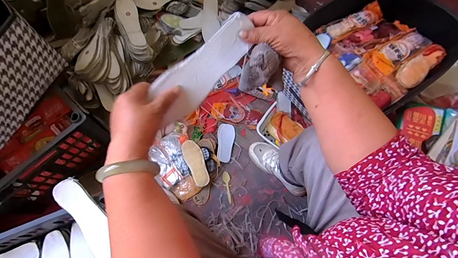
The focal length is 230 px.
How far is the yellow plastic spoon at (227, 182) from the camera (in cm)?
80.4
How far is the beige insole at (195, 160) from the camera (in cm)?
79.8
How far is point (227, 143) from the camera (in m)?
0.859
